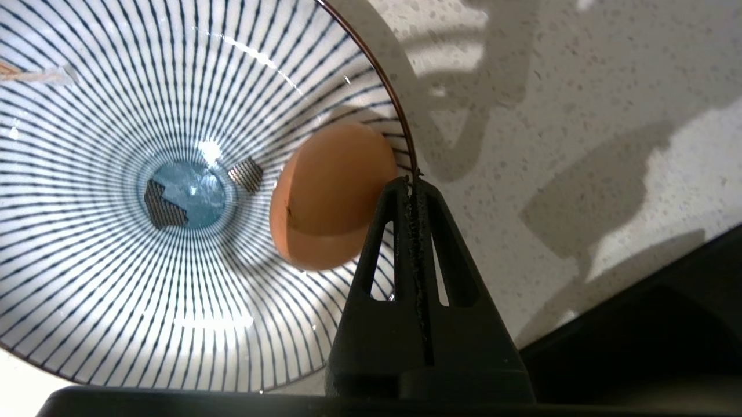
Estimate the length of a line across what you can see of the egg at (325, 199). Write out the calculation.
Actual size ≈ 5.6 cm
Edges: (293, 266), (363, 124)
Size in the image = √((363 - 293)² + (266 - 124)²) = 158 px
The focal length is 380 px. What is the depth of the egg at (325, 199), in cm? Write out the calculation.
Distance from the camera = focal length × actual size / size in the image = 380 × 5.6 / 158 = 13.5 cm
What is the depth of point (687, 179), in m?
0.19
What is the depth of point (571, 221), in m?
0.19
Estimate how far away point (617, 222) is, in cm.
19.0
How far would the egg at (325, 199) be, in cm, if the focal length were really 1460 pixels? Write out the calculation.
Distance from the camera = focal length × actual size / size in the image = 1460 × 5.6 / 158 = 51.7 cm
